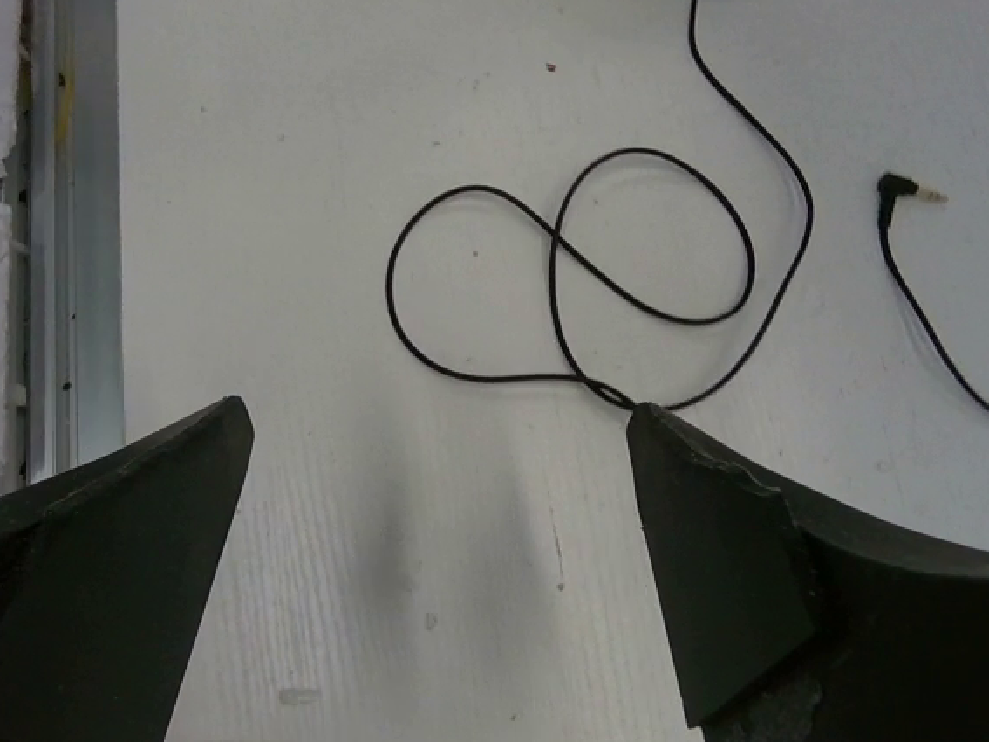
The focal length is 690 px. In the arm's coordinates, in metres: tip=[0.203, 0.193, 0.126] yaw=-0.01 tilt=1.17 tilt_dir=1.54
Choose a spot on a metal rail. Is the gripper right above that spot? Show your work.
Metal rail: pixel (74, 177)
Going straight down, the gripper lands at: (429, 471)
Gap right in the image: about -0.153 m
Gap up in the image: about 0.120 m
Image right, in the arm's axes = (cos(yaw), sin(yaw)) = (cos(-0.01), sin(-0.01)) = (1.000, -0.010)
Image up, in the arm's axes = (-sin(yaw), cos(yaw)) = (0.010, 1.000)
Move = gap right * image right + gap up * image up = -0.153 * (1.000, -0.010) + 0.120 * (0.010, 1.000) = (-0.152, 0.122) m
New position = tip + move = (0.203, 0.193) + (-0.152, 0.122) = (0.051, 0.315) m
Length of the move = sqrt((-0.152)^2 + 0.122^2) = 0.195 m
Lined up (within 0.02 m)? 0.195 >= 0.02, so no
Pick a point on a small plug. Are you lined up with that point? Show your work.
Small plug: pixel (899, 187)
Going straight down, the gripper lands at: (429, 471)
Gap right in the image: about 0.195 m
Gap up in the image: about 0.121 m
Image right, in the arm's axes = (cos(yaw), sin(yaw)) = (cos(-0.01), sin(-0.01)) = (1.000, -0.010)
Image up, in the arm's axes = (-sin(yaw), cos(yaw)) = (0.010, 1.000)
Move = gap right * image right + gap up * image up = 0.195 * (1.000, -0.010) + 0.121 * (0.010, 1.000) = (0.196, 0.119) m
New position = tip + move = (0.203, 0.193) + (0.196, 0.119) = (0.399, 0.312) m
Length of the move = sqrt(0.196^2 + 0.119^2) = 0.229 m
Lined up (within 0.02 m)? 0.229 >= 0.02, so no
